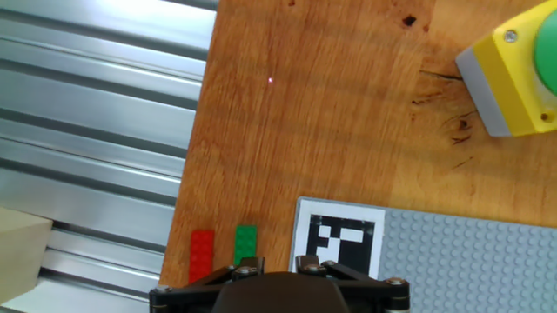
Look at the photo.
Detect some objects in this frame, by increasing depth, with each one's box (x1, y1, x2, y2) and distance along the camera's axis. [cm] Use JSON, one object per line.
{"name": "beige block", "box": [0, 208, 52, 304], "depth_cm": 28.9}
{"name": "gray lego baseplate", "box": [339, 203, 557, 313], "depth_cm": 30.2}
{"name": "green lego brick", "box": [234, 225, 257, 265], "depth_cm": 30.3}
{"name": "red lego brick", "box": [189, 230, 214, 283], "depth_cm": 30.4}
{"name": "black white fiducial marker", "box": [290, 197, 385, 278], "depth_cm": 30.5}

